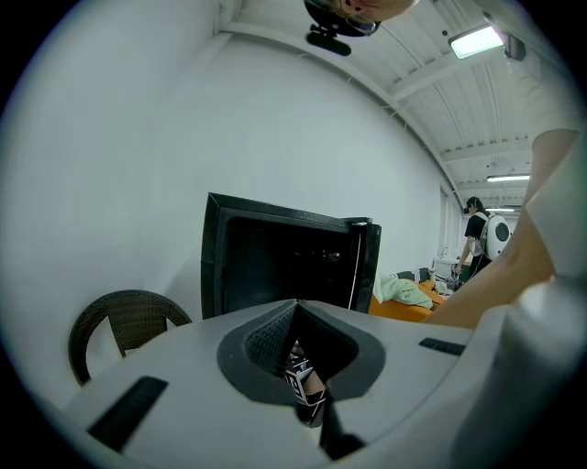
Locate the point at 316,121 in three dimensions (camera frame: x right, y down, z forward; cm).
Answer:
(16.1, -86.8, 90.2)

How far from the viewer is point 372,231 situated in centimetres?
34.7

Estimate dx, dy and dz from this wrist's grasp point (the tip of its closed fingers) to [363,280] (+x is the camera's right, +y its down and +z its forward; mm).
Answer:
(176, 79, 235)

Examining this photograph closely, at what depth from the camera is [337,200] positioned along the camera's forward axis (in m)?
1.00

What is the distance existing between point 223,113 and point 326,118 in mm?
777

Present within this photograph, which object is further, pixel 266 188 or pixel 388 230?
pixel 388 230

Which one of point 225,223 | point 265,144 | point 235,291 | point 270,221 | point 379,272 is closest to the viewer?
point 225,223

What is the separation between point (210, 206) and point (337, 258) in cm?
35.1

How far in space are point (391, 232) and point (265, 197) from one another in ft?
4.29

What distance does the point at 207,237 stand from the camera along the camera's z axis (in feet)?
0.67

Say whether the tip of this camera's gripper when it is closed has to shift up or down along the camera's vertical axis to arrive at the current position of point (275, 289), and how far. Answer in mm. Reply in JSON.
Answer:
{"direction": "down", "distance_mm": 197}

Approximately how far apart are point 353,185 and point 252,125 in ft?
2.86

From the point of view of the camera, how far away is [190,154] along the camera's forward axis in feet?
2.02

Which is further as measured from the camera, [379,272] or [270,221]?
[379,272]

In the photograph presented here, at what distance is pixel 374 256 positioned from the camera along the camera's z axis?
13.73 inches

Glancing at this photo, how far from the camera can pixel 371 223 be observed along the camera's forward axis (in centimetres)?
34.9

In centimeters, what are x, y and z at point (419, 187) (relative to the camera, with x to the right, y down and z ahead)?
(181.4, -66.6, 158.4)

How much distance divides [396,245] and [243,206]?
1686 millimetres

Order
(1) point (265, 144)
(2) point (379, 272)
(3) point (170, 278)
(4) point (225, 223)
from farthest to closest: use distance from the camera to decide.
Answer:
(2) point (379, 272)
(1) point (265, 144)
(3) point (170, 278)
(4) point (225, 223)

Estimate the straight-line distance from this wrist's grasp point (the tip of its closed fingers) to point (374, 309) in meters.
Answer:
1.37

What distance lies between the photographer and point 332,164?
0.97 metres

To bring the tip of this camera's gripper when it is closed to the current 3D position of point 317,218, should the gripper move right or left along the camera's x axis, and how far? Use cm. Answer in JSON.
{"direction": "right", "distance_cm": 4.2}

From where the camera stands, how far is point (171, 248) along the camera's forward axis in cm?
60.1

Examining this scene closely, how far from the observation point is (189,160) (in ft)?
2.02

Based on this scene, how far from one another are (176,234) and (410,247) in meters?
2.35

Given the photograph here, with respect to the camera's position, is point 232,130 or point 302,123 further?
point 302,123

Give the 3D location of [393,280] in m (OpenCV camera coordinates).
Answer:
(0.870, 0.432, 1.048)
